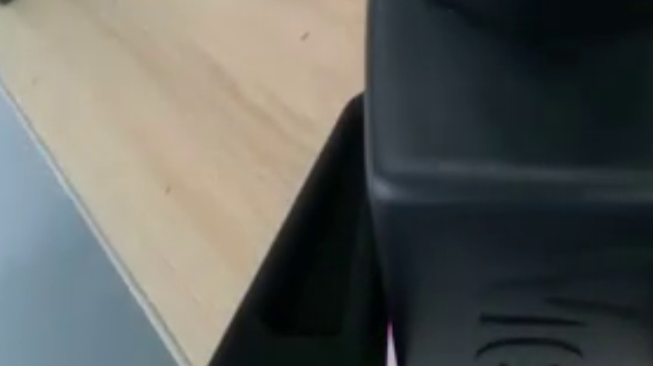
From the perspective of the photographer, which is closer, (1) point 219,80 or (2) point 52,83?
(1) point 219,80

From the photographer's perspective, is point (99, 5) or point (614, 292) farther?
point (99, 5)

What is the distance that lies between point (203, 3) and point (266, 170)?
0.860 ft

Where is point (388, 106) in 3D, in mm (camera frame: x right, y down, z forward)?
(6, -7, 68)

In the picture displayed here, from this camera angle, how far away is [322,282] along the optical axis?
0.088 meters

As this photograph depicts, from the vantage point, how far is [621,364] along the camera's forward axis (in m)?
0.091

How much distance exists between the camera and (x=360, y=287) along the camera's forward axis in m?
0.085

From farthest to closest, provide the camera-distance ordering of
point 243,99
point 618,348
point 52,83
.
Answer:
1. point 52,83
2. point 243,99
3. point 618,348

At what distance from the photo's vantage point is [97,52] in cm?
75.6

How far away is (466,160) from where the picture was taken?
0.214 ft

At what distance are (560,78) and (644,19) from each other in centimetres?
1.0

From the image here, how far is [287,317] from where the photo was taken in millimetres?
85

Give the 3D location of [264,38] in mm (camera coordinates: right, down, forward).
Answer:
(-45, -108, 582)

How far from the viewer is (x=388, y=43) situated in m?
0.071

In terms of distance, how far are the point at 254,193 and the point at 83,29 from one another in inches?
16.80

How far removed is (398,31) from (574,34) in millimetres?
16

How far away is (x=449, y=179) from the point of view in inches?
2.57

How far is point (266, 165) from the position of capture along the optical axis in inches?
19.12

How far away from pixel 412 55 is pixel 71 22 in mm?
837

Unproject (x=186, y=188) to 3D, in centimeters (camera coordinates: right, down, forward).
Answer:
(-8.8, 0.3, 52.3)

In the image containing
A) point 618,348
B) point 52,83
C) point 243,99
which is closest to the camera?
point 618,348

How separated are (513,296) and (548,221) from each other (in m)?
0.015

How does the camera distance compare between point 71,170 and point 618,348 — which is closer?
point 618,348
